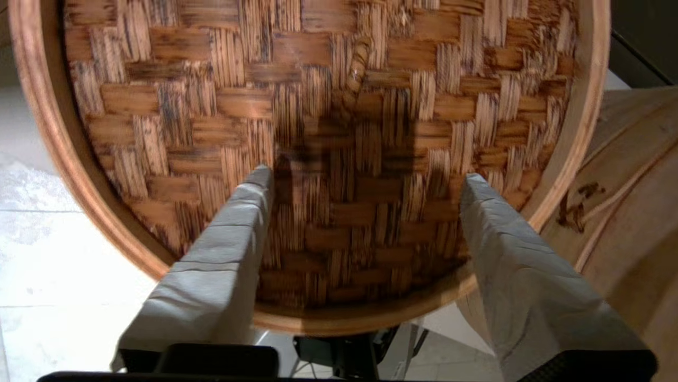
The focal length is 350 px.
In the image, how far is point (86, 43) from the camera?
0.478 ft

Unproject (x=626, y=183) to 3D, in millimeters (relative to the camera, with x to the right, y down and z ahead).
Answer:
(149, -6, 176)

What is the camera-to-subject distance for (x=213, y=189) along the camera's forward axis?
0.166 metres

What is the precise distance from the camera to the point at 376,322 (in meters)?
0.193

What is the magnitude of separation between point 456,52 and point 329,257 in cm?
12.1

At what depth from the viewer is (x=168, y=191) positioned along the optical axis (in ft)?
0.540

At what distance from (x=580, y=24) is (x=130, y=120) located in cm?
23.1

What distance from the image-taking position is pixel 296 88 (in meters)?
0.155

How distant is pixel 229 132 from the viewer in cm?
15.8

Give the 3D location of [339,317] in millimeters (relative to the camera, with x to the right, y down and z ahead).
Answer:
(0, 68, 191)

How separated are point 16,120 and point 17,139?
1.4cm

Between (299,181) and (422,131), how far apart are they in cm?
6.6

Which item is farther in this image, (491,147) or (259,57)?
(491,147)

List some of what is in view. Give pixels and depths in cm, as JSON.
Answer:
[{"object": "lid", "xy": [318, 132], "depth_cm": 16.2}]

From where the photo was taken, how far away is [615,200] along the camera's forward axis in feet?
0.579

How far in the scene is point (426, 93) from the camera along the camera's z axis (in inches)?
6.54
